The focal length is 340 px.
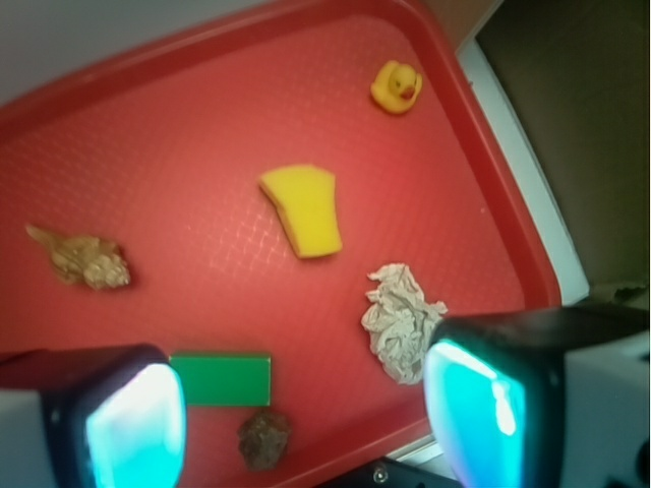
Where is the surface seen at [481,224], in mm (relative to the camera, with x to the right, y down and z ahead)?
(122, -18, 234)

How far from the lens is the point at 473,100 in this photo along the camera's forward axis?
22.7 cm

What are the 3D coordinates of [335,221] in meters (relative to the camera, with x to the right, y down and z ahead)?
(0.015, -0.016, 0.198)

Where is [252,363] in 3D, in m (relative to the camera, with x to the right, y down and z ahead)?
(-0.034, 0.069, 0.200)

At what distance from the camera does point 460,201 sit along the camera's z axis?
0.234 m

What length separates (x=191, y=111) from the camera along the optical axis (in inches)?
8.79

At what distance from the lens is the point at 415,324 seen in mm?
194

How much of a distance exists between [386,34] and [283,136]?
4.45 inches

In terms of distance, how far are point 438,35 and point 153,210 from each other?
23.3cm

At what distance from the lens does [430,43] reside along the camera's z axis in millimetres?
231

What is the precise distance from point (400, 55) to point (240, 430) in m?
0.279

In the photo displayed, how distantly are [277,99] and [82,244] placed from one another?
154 mm

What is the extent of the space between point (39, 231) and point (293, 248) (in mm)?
164

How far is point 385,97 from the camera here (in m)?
0.226

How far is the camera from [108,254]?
0.631 feet

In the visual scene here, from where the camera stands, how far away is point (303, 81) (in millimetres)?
232

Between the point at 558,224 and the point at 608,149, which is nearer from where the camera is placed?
the point at 608,149

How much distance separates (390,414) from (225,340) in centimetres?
11.7

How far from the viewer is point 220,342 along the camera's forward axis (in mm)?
211
